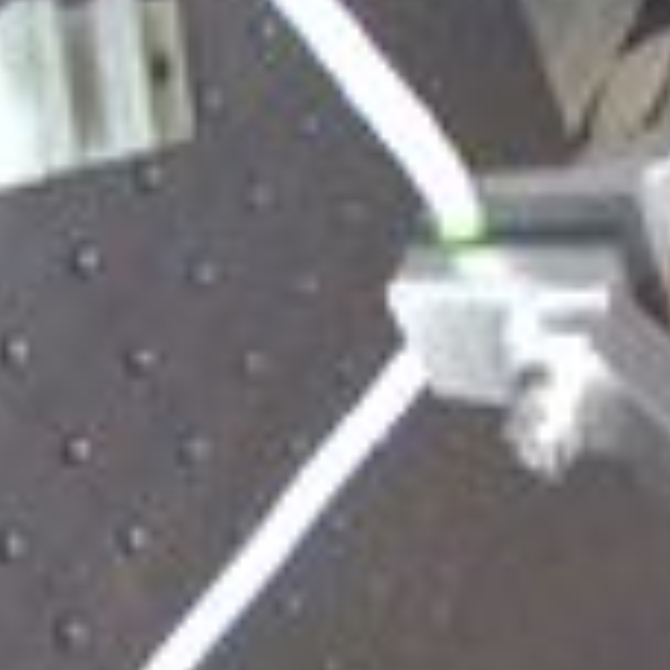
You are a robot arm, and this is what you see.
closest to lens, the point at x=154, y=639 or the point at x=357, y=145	point at x=154, y=639
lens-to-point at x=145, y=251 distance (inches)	9.1
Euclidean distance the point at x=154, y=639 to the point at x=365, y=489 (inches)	3.1
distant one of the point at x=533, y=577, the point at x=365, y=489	point at x=533, y=577
